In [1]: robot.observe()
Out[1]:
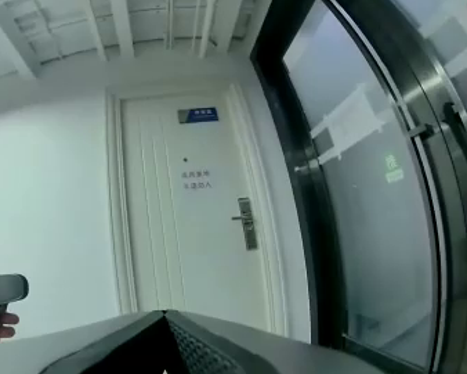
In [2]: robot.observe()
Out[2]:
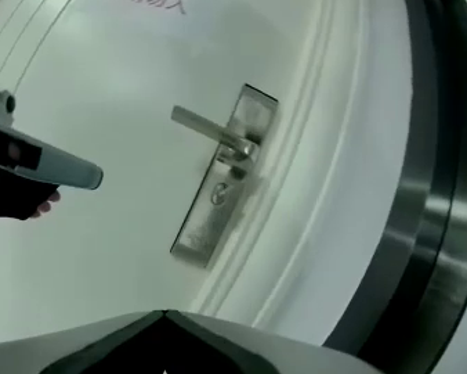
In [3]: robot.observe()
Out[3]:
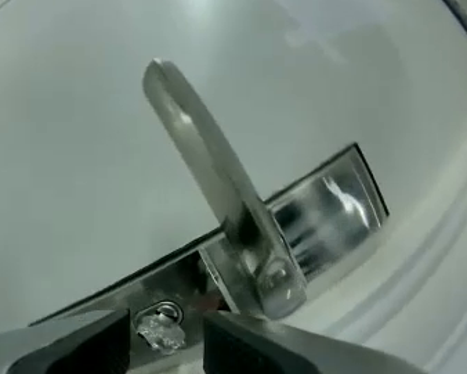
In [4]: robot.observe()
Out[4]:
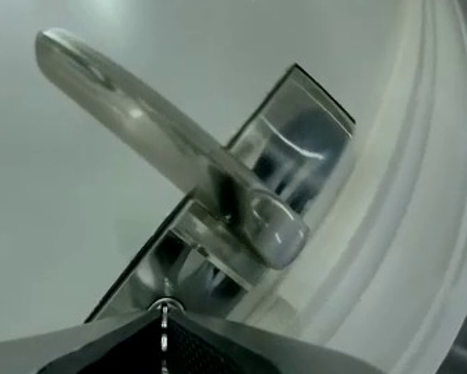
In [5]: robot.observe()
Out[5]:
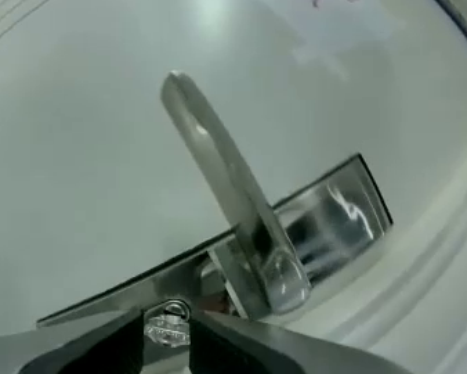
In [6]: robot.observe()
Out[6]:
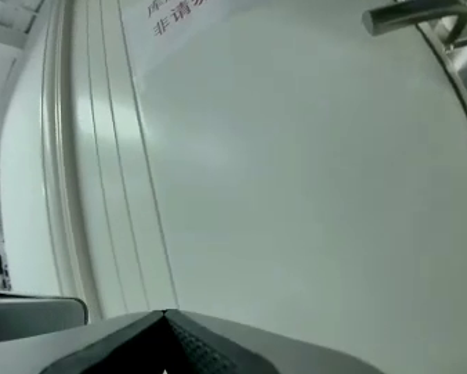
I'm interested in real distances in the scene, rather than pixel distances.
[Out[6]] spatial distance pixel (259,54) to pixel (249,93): 0.06 meters
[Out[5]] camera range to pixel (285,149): 0.18 meters
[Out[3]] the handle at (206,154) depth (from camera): 0.09 meters
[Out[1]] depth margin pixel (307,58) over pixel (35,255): 0.50 meters
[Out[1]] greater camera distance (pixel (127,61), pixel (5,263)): pixel (127,61)
